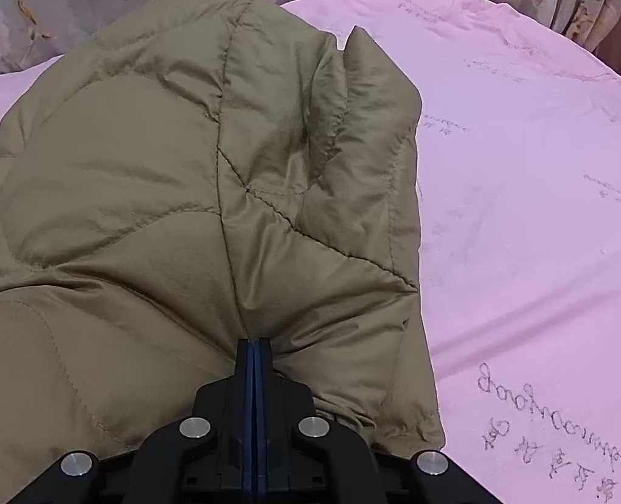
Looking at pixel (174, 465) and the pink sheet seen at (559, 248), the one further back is the pink sheet seen at (559, 248).
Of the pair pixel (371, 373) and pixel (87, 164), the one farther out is pixel (87, 164).
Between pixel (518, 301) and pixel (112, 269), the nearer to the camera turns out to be pixel (112, 269).
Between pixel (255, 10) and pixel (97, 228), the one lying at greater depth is pixel (255, 10).
